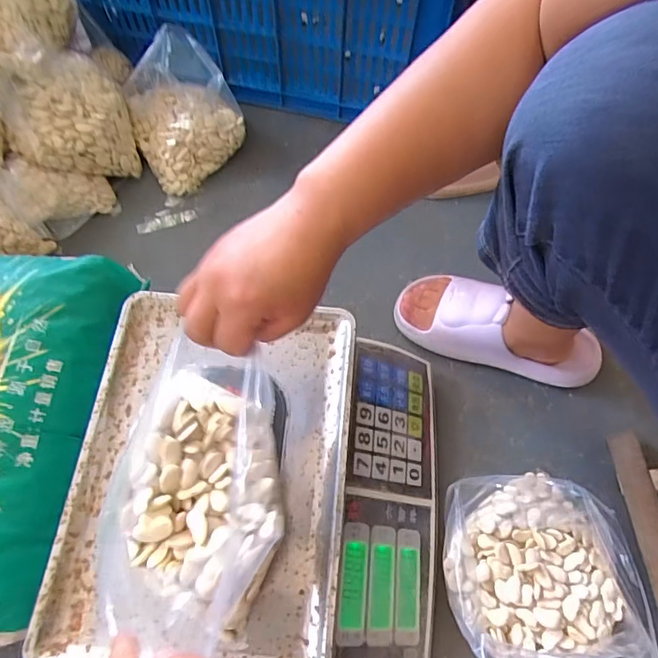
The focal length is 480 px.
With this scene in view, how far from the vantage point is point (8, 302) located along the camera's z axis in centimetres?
48.3

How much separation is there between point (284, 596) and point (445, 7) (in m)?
0.667

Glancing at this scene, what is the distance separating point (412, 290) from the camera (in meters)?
0.626

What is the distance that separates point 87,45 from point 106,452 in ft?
2.272

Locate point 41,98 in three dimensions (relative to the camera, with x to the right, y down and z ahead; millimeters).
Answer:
(-380, -305, 636)

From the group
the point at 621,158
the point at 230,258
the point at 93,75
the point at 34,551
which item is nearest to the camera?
the point at 621,158

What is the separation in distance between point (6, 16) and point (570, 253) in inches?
29.84

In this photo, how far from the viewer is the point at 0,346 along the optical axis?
0.465 meters

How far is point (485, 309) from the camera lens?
56.0 cm

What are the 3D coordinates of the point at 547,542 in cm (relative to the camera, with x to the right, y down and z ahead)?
(21.8, 21.4, 48.2)

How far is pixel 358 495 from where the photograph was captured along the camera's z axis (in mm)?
470

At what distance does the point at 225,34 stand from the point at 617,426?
747 millimetres

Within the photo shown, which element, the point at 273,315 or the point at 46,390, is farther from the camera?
the point at 46,390

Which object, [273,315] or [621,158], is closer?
[621,158]

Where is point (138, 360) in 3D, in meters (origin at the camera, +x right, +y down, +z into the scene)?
(-0.192, 0.031, 0.485)

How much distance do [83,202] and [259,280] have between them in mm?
512

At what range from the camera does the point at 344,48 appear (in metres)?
0.690

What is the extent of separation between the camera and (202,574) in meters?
0.354

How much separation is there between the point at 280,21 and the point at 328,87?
0.114 metres

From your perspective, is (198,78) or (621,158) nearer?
(621,158)

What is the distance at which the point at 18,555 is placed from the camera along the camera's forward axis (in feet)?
1.394

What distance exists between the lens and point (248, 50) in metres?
0.718

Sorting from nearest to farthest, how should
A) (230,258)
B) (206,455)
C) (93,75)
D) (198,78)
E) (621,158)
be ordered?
(621,158) → (230,258) → (206,455) → (93,75) → (198,78)
